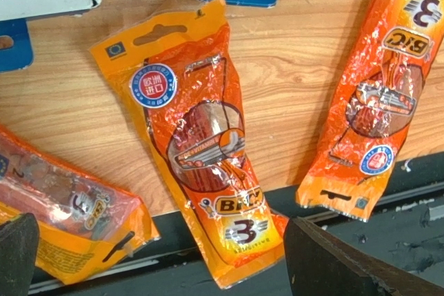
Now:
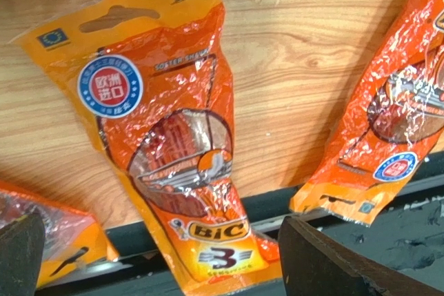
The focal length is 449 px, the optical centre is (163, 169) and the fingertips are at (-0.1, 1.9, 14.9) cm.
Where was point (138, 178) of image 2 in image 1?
[175, 158]
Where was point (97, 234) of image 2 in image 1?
[143, 217]
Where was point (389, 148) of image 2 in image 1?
[367, 142]
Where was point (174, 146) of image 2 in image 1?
[201, 129]
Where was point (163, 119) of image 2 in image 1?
[192, 108]
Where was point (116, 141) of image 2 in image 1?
[158, 127]
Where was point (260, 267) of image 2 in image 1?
[276, 241]
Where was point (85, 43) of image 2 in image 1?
[137, 54]
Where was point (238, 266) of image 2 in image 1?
[258, 240]
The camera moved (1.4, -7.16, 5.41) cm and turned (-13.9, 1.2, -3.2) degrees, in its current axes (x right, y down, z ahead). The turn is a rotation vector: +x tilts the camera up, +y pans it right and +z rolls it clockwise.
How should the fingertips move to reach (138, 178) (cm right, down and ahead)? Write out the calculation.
In image 1: (175, 158)
Lens distortion: small
Without the rotation = (175, 158) rotated by (13.9, -1.2, 3.2) degrees = (170, 47)
Shift in y = 47 - 178 = -131 px
Pixels from centre = 47 - 169 = -122 px
Depth = (focal length × move down - pixels from centre × move ahead) / shift = (449 × (-7.16) - (-122) × 5.41) / (-131) = (-3214.84 - (-660.02)) / (-131) = -2554.82 / (-131) = 19.5 cm
Right of the camera = (x - centre x) × depth / focal length = (138 - 163) × 19.5 / 449 = -1.1 cm
Down from the camera = (y - centre y) × depth / focal length = (178 - 169) × 19.5 / 449 = 0.4 cm
From the fingertips = (right, down, depth) - fingertips = (-1.1, 0.4, 19.5) - (-0.1, 1.9, 14.9) = (-1.0, -1.5, 4.6) cm
Between the fingers? no
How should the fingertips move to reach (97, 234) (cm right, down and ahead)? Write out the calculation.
In image 1: (143, 217)
Lens distortion: small
Without the rotation = (143, 217) rotated by (13.9, -1.2, 3.2) degrees = (134, 106)
Shift in y = 106 - 234 = -128 px
Pixels from centre = 106 - 169 = -63 px
Depth = (focal length × move down - pixels from centre × move ahead) / shift = (449 × (-7.16) - (-63) × 5.41) / (-128) = (-3214.84 - (-340.83)) / (-128) = -2874.01 / (-128) = 22.5 cm
Right of the camera = (x - centre x) × depth / focal length = (97 - 163) × 22.5 / 449 = -3.3 cm
Down from the camera = (y - centre y) × depth / focal length = (234 - 169) × 22.5 / 449 = 3.3 cm
From the fingertips = (right, down, depth) - fingertips = (-3.3, 3.3, 22.5) - (-0.1, 1.9, 14.9) = (-3.2, 1.4, 7.6) cm
Between the fingers? no
